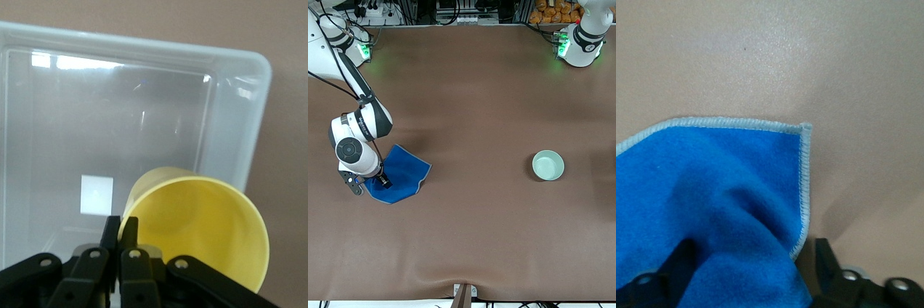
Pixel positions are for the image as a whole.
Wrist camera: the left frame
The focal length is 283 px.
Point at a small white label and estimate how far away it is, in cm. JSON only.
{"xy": [97, 195], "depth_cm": 31.7}
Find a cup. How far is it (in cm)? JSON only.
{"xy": [202, 227], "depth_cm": 20.9}
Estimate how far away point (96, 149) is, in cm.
30.5
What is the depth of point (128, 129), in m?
0.300
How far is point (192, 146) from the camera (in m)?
0.302
